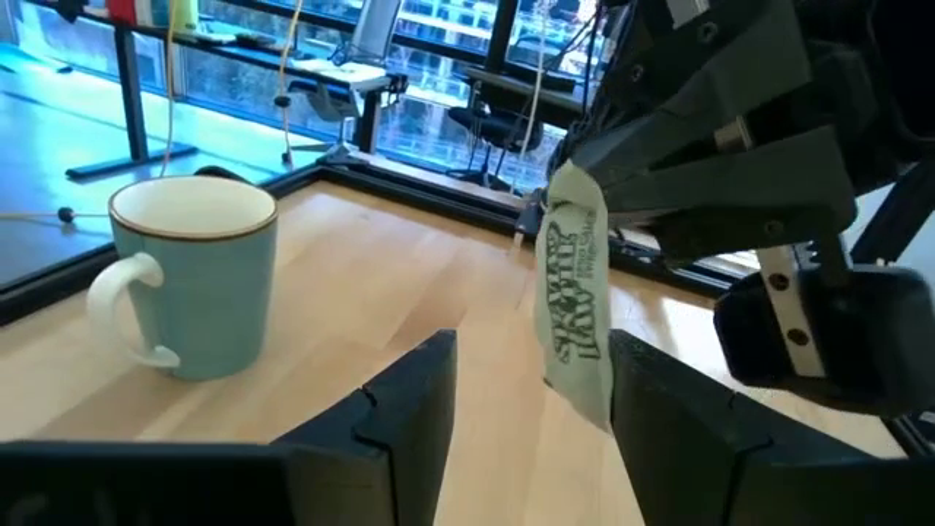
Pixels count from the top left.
I'm about to grab the mug @ (197, 278). How wide is it? 9.6 centimetres
Work out how far the green-and-white Stevia sachet @ (574, 285) is from the camera's viewpoint. 11.1 centimetres
